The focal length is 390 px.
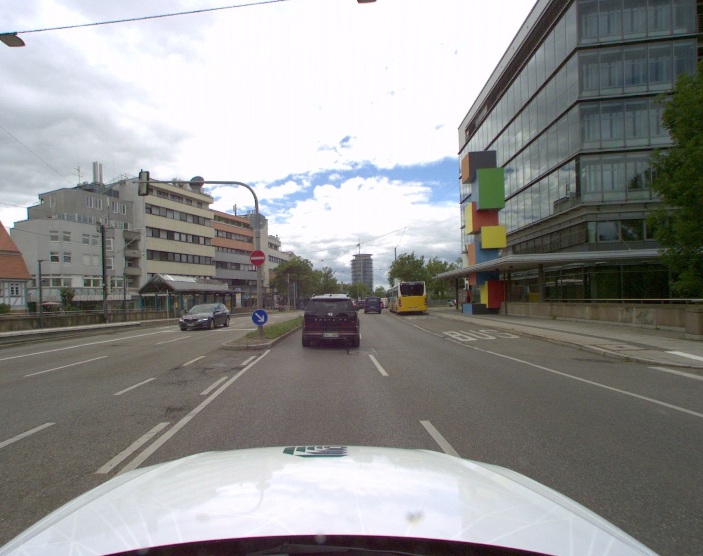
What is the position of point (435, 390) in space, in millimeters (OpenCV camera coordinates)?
(1368, 1882, 6677)

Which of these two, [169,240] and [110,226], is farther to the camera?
[169,240]

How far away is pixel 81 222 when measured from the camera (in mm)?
52292

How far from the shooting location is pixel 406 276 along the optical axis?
57.1 m

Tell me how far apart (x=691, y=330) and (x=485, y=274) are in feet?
61.7

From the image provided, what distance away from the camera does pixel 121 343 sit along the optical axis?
47.2 feet

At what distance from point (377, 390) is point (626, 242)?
26188 mm

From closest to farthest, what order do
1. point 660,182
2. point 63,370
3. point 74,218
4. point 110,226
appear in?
point 63,370, point 660,182, point 74,218, point 110,226

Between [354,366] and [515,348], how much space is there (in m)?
5.87

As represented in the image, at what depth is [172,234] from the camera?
67.0m

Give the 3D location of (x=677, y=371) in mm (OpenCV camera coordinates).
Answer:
(6401, 1858, 8479)

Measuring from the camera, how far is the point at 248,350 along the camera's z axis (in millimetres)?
11583

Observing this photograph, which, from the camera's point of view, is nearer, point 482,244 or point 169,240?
point 482,244

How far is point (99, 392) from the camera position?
20.5 ft

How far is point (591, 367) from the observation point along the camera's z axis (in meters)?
9.01

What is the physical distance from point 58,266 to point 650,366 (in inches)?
2402

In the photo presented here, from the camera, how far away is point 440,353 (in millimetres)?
11377

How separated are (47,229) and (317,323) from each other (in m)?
54.9

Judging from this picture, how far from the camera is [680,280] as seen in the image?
643 inches

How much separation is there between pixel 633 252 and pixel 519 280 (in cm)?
1440

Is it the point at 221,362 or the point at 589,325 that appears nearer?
the point at 221,362

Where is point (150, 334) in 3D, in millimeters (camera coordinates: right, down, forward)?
(-10302, 2828, 18774)

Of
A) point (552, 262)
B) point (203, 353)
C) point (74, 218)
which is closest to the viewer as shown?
point (203, 353)
